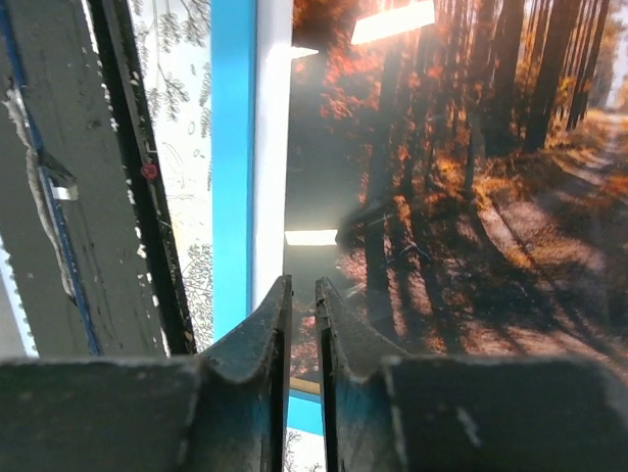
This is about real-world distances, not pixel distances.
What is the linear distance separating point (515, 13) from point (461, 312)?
122 millimetres

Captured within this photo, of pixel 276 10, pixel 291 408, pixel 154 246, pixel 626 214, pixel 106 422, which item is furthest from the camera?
pixel 154 246

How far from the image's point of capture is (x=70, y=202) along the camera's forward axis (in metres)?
0.246

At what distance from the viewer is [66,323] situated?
0.267m

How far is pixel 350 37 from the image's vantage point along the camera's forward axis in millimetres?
170

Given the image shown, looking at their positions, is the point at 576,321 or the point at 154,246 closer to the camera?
the point at 576,321

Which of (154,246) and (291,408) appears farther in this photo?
(154,246)

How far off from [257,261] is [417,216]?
0.267 feet

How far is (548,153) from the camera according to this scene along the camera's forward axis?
0.157 m

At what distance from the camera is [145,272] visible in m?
0.242

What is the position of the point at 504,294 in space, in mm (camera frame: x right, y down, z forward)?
(83, 26, 174)

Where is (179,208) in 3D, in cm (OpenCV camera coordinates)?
(-7.6, -1.5, 22.5)

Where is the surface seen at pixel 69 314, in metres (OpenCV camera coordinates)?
(-0.164, 0.052, 0.264)

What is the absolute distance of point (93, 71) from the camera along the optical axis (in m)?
0.221

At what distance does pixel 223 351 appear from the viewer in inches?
3.18

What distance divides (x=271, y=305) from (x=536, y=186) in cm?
12.0

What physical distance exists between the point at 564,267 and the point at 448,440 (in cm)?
16.3

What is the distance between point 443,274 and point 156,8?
19.4 centimetres

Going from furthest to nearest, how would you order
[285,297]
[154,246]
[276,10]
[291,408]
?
[154,246]
[291,408]
[276,10]
[285,297]

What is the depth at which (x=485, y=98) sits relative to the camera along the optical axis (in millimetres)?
159

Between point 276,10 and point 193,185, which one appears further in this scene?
point 193,185

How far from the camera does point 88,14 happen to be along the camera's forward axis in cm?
21.5

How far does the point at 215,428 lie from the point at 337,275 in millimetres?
151
